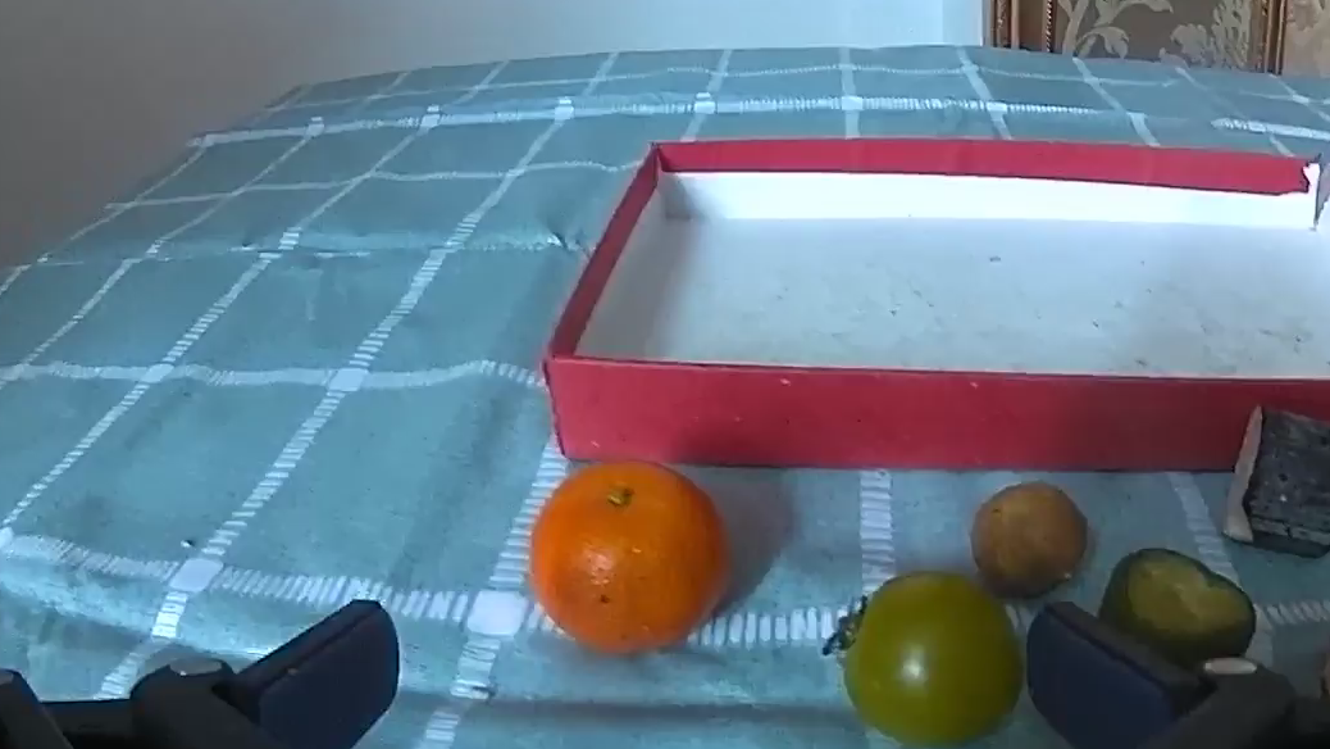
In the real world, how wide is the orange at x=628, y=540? About 42 millimetres across.
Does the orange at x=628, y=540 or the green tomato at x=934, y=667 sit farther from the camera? The orange is the more distant one.
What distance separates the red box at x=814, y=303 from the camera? Looks like 339 millimetres.
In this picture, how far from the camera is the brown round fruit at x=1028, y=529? Maybe 206 millimetres.
